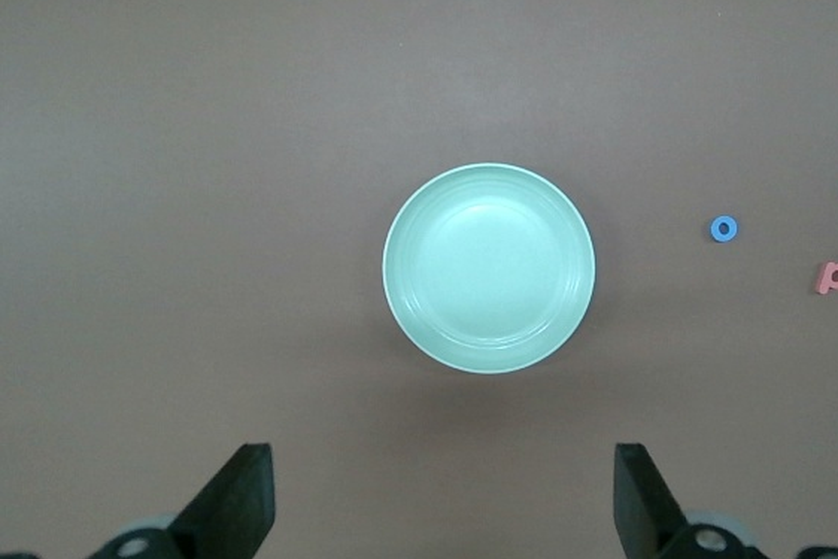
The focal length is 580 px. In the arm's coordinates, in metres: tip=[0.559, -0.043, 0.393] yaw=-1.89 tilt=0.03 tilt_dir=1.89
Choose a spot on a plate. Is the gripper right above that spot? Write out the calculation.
Plate: pixel (488, 269)
Spot straight below the gripper: (482, 257)
Error right in the picture ~ 0.006 m
Error up in the picture ~ -0.011 m
Picture right, in the arm's axes = (cos(yaw), sin(yaw)) = (cos(-1.89), sin(-1.89)) = (-0.314, -0.949)
Picture up, in the arm's axes = (-sin(yaw), cos(yaw)) = (0.949, -0.314)
Move = error right * picture right + error up * picture up = 0.006 * (-0.314, -0.949) + (-0.011) * (0.949, -0.314) = (-0.012, -0.002) m
New position = tip + move = (0.559, -0.043) + (-0.012, -0.002) = (0.547, -0.045) m
Distance to move = sqrt((-0.012)**2 + (-0.002)**2) = 0.012 m
Lined up (within 0.02 m)? 0.012 < 0.02, so yes
